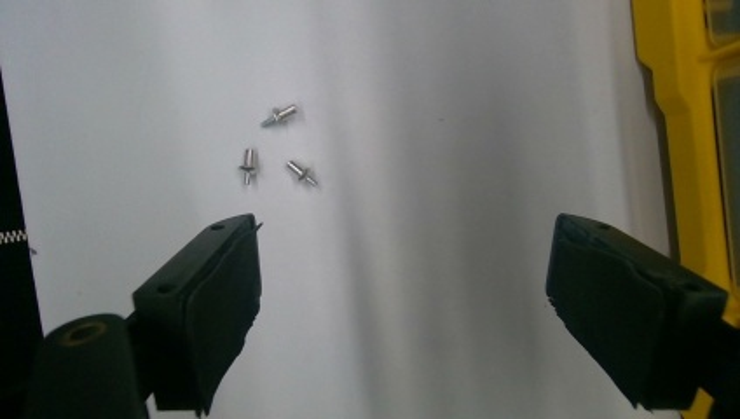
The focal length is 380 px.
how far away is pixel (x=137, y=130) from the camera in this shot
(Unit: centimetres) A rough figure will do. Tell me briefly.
18 cm, roughly.

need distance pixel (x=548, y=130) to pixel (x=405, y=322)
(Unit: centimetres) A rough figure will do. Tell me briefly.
Around 12 cm.

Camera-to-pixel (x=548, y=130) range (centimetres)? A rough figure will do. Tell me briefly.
Looks like 20 cm.

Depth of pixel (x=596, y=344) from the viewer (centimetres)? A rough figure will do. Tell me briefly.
8 cm.

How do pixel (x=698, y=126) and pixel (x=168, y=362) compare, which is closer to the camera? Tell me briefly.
The nearer one is pixel (x=168, y=362).

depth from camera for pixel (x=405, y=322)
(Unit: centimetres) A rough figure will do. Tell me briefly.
Somewhere near 19 cm.

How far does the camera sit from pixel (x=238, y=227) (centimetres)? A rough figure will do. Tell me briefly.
Roughly 9 cm from the viewpoint.

